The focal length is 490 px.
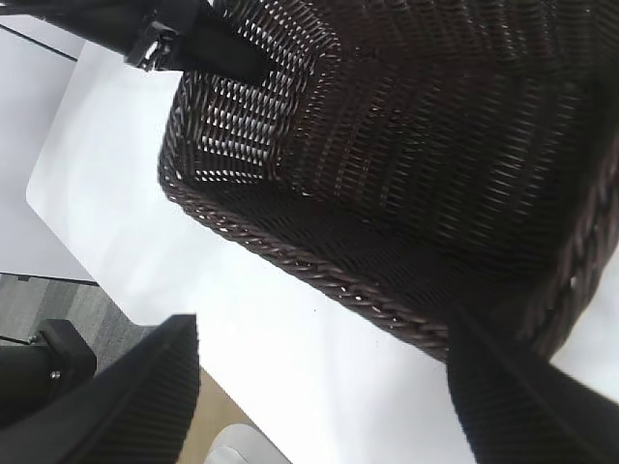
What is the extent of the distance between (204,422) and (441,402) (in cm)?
22.8

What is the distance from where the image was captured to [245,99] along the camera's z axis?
40.5 cm

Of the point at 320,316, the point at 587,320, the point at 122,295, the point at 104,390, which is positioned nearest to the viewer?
the point at 104,390

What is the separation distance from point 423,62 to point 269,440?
1.017 ft

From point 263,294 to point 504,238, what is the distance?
7.98 inches

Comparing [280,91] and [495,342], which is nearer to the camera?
[495,342]

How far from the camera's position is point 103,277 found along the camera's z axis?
0.578 meters

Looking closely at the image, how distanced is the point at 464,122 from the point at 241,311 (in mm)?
238

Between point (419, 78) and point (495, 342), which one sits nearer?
point (495, 342)

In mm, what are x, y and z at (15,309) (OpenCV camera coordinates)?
(-1362, 406, 2300)

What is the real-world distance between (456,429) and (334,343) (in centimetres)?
10.3

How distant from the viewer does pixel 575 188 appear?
287mm

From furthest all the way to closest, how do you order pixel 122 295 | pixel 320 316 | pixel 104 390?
1. pixel 122 295
2. pixel 320 316
3. pixel 104 390

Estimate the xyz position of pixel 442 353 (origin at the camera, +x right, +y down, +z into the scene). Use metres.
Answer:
(0.050, 0.050, 0.190)

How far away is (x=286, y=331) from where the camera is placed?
39.4 cm

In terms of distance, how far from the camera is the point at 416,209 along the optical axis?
0.340 metres

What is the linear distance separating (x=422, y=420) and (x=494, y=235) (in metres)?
0.124

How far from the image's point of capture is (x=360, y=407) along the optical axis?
0.341 metres

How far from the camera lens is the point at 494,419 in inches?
3.77

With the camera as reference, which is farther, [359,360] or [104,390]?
[359,360]

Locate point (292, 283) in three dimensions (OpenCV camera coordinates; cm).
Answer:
(-1.6, 5.1, 40.4)

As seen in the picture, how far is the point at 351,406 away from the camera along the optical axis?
34.5 centimetres

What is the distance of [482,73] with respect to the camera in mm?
339
